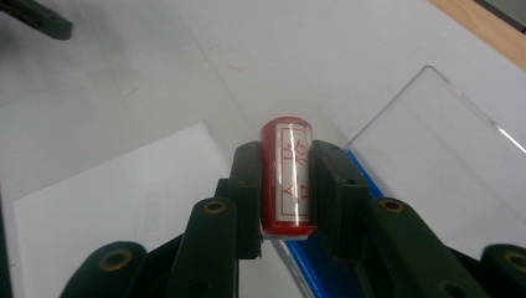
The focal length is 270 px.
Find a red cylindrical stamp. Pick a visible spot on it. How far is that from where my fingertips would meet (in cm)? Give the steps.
Where the fingertips would meet: pixel (283, 169), depth ≈ 11.2 cm
Red cylindrical stamp: pixel (287, 216), depth ≈ 8.8 cm
Ahead = object depth - fingertip depth = 8.8 - 11.2 = -2.4 cm
Right of the fingertips ≈ -0.1 cm
Down from the fingertips ≈ 1.4 cm
Straight-line distance = √(ahead² + right² + down²) = √((-2.4)² + (-0.1)² + 1.4²) = 2.8 cm
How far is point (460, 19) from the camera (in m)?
0.358
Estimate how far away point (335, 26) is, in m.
0.316
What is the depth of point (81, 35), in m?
0.287
